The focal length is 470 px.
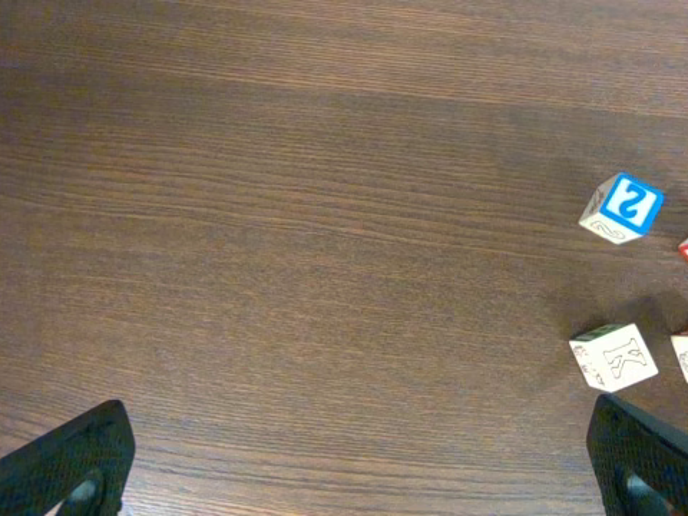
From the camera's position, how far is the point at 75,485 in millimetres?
80

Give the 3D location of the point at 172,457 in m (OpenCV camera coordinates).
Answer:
(-0.109, 0.128, 0.301)

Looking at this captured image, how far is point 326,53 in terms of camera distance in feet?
1.11

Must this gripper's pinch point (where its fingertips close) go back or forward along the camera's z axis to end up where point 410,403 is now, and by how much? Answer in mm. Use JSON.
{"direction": "forward", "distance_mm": 198}

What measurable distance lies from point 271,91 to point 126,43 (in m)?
0.12

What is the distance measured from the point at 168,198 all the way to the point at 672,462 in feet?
1.06

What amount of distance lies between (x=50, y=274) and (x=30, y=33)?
0.19m

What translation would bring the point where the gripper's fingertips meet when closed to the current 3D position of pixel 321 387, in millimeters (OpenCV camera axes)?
(-17, 49, 205)

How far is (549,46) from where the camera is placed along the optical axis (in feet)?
1.06

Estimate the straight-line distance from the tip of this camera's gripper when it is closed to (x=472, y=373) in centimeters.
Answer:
21.6

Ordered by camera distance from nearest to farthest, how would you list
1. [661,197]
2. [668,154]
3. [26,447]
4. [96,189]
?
[26,447]
[661,197]
[668,154]
[96,189]

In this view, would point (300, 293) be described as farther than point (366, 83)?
No

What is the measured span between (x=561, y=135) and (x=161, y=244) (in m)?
0.28

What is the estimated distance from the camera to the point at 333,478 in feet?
0.95

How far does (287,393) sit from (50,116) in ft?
0.87

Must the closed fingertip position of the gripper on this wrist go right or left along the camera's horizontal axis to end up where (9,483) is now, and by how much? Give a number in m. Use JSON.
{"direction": "left", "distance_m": 0.049}

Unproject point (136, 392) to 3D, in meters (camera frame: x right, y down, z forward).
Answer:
(-0.136, 0.088, 0.310)

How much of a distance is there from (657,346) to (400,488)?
0.18 metres

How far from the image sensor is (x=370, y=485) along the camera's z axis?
287 mm

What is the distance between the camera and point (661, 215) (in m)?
0.30

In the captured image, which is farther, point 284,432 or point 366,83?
point 366,83

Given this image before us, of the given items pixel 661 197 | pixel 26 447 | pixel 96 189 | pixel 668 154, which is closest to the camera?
pixel 26 447

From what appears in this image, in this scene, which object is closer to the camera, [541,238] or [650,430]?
[650,430]

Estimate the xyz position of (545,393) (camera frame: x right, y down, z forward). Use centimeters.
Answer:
(12.7, 8.5, 28.6)

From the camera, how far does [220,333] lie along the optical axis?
12.26 inches

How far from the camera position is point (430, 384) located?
11.56 inches

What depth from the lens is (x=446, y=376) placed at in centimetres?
29.4
